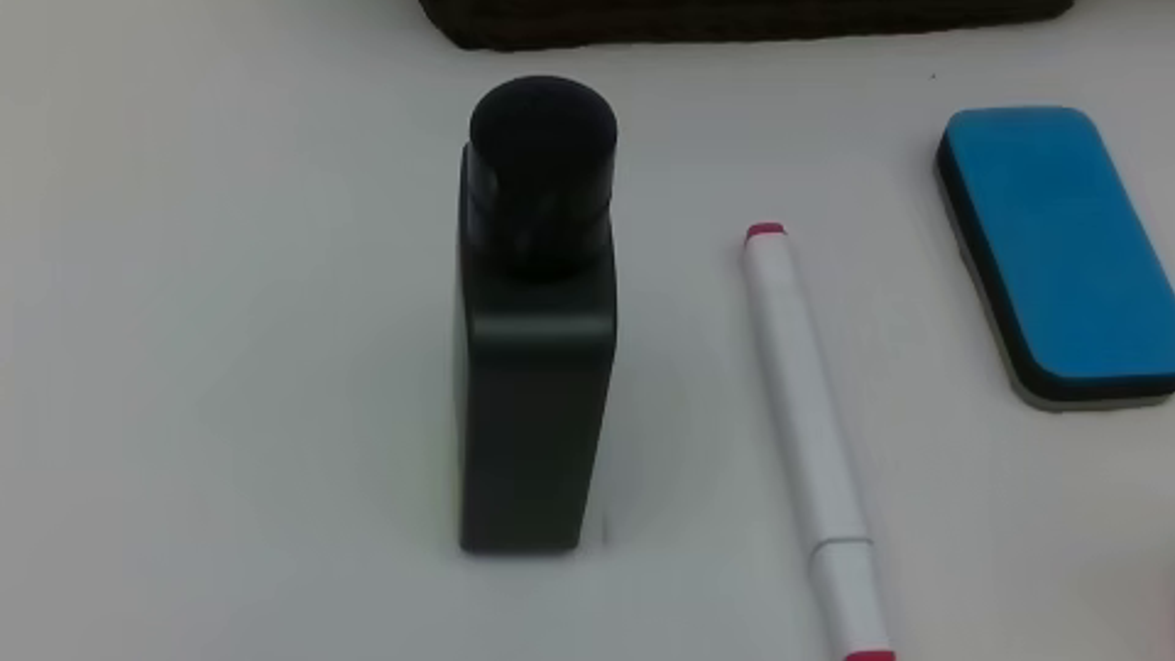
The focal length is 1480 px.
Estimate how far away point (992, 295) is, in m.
0.463
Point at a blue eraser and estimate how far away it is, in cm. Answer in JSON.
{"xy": [1066, 250], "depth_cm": 46.1}
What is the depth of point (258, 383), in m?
0.446
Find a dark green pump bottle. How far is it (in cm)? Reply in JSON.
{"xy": [534, 346], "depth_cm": 33.2}
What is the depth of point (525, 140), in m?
0.319
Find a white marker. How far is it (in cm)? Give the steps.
Pixel: (816, 451)
Edge pixels: (786, 465), (846, 450)
Apparent size = √((846 − 786)² + (465 − 450)²) = 62 px
Physical size ≈ 1.7 cm
Depth = focal length × physical size ÷ apparent size = 1480 × 1.7 ÷ 62 = 40.6 cm
